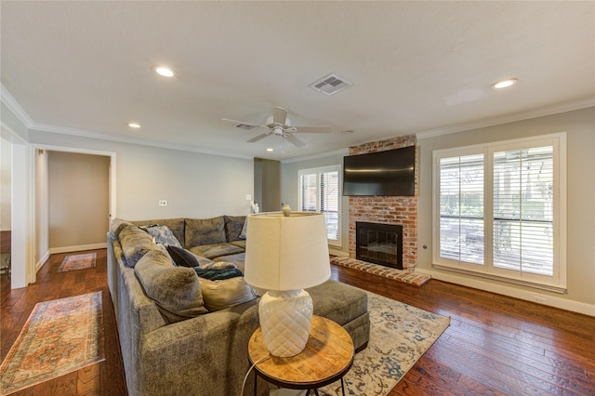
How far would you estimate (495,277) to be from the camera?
3.33 metres

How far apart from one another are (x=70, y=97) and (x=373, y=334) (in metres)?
4.00

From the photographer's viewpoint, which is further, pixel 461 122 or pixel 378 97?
pixel 461 122

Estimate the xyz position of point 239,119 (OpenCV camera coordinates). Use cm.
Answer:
(-78, -105, 323)

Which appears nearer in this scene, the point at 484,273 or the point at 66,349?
the point at 66,349

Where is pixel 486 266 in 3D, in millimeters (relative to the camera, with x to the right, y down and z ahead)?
(2654, 959, 3391)

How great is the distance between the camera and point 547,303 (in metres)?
2.95

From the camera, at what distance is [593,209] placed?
268 cm

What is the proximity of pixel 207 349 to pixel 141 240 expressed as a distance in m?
1.38

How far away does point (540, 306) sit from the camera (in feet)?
9.68

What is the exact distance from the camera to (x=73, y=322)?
2.53 m

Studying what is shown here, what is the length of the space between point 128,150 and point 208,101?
267 centimetres

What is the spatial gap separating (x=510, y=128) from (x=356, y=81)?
2.49 meters

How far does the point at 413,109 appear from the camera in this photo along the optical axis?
2.93 m

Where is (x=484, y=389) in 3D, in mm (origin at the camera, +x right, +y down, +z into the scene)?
(1307, 1340, 1687)

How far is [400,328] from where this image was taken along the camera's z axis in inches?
95.9

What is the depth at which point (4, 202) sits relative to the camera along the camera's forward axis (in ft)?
12.1

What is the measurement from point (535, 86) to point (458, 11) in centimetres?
166

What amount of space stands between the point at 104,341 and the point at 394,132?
14.8 ft

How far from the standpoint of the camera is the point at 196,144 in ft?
15.8

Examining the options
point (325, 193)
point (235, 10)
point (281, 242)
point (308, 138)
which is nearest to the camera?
point (281, 242)

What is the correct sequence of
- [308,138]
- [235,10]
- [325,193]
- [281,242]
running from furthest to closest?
[325,193] > [308,138] > [235,10] > [281,242]

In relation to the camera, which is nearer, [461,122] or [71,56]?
[71,56]
